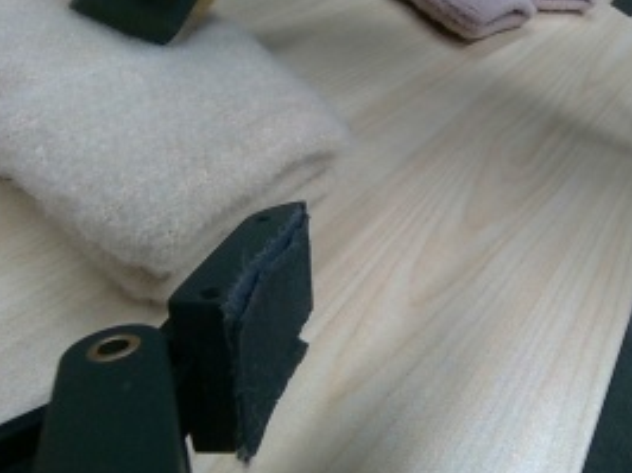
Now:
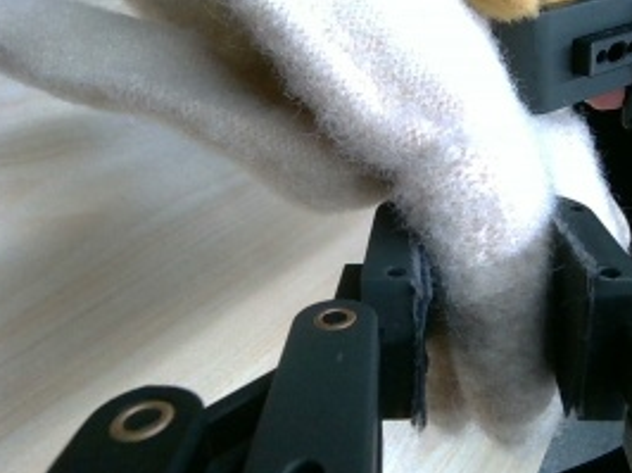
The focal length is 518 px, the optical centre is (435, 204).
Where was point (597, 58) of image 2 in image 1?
moved
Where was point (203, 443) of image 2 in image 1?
on the gripper
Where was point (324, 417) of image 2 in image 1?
on the gripper
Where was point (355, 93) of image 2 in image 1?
moved
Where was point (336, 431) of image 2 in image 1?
on the gripper
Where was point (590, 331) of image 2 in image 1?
on the gripper
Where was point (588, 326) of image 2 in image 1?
on the gripper
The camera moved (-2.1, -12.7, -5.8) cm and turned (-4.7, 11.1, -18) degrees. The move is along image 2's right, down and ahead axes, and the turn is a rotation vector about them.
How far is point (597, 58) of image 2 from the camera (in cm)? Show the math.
In image 1: it moved, so can't triangulate
Depth ≈ 12.5 cm
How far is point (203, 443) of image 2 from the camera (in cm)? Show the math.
In image 1: it moves with the camera, so can't triangulate
Depth ≈ 5.4 cm
